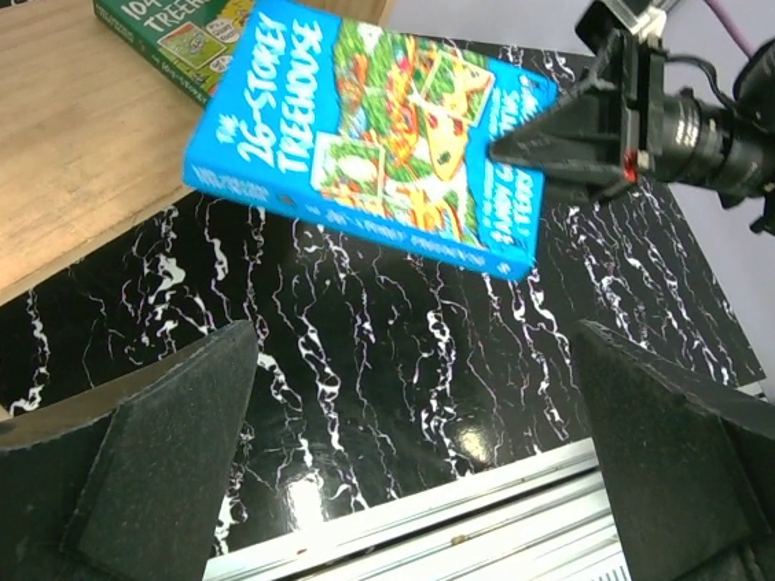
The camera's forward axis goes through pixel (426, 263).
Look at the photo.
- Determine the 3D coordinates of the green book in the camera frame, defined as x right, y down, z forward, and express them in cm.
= -20.4, -20.7, 44.2
